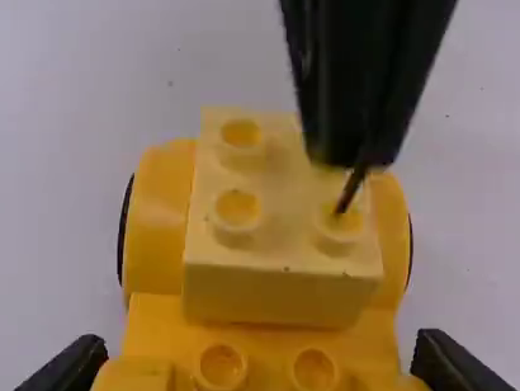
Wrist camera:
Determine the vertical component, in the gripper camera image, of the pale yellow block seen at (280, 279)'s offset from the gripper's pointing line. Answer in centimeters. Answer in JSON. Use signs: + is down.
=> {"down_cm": -2.4}
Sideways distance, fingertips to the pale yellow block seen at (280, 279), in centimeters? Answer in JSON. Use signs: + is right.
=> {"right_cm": 0.2}
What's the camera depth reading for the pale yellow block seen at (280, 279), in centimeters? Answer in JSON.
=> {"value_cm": 7.8}
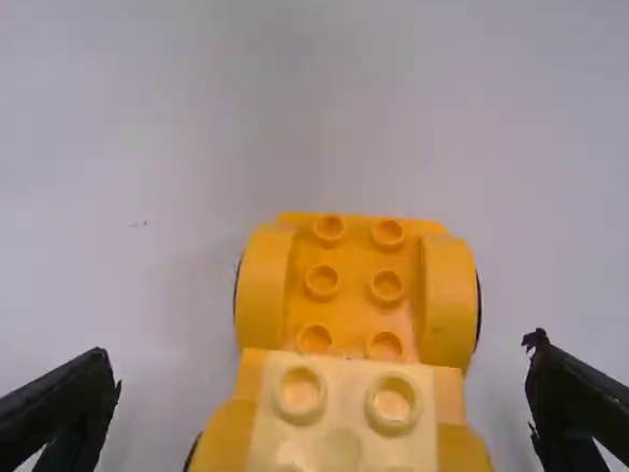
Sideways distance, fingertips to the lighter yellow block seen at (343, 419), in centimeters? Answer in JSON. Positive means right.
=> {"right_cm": 0.4}
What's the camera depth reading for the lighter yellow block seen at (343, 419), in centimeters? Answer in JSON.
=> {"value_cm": 7.4}
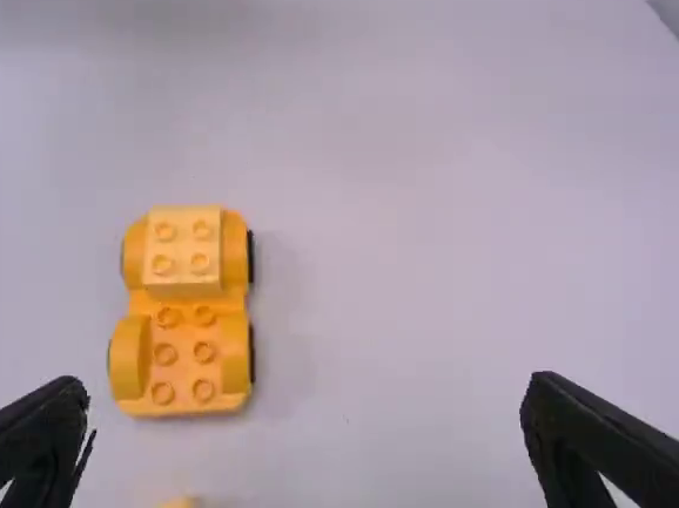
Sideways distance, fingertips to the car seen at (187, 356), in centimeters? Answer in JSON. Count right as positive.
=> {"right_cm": -5.0}
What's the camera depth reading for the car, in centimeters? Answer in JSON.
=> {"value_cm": 19.3}
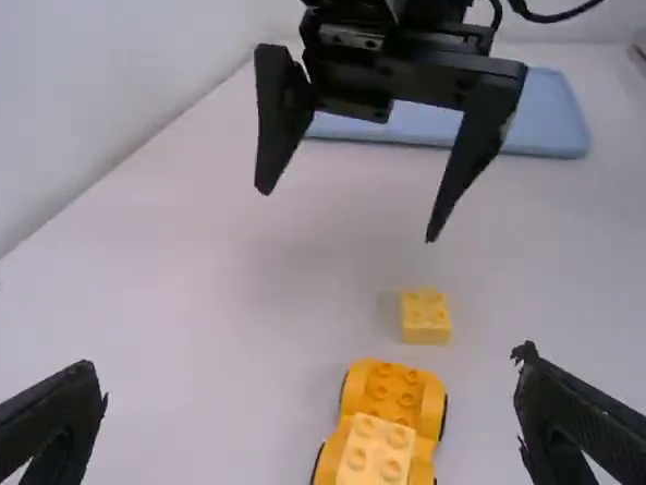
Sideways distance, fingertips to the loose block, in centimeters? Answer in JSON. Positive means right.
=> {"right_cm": 8.3}
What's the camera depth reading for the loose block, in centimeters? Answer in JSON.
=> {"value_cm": 29.5}
